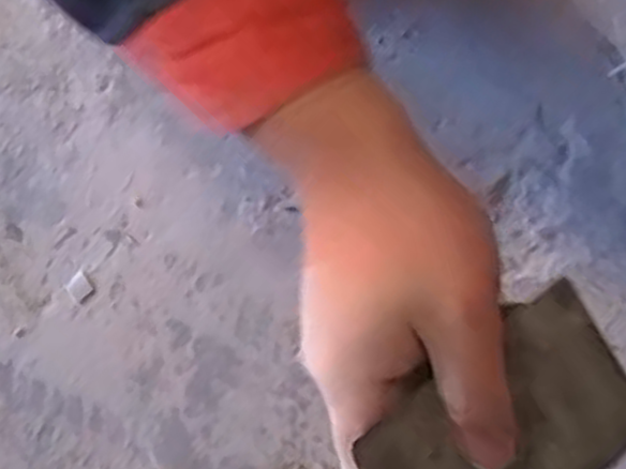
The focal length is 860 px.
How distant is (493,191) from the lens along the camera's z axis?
0.623 metres

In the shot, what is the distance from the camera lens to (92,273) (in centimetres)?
56.0

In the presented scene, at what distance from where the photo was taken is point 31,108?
60.5 cm

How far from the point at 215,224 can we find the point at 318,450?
0.167 meters

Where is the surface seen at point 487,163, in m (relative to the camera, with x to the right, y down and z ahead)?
(0.117, -0.049, 0.627)

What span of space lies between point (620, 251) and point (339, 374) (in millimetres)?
367

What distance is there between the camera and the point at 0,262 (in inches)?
21.82

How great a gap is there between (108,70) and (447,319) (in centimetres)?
40.8

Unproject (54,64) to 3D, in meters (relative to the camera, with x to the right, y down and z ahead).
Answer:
(-0.195, -0.127, 0.622)

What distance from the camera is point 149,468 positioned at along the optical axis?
0.512 meters

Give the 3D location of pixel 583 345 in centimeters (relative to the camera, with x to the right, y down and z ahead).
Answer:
(10.1, 4.3, 34.7)

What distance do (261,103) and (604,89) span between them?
418 millimetres

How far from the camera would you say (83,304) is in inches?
21.66

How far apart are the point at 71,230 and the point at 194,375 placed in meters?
0.133

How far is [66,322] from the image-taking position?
54.4cm

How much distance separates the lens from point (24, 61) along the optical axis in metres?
0.621

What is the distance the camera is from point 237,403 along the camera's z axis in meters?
0.535
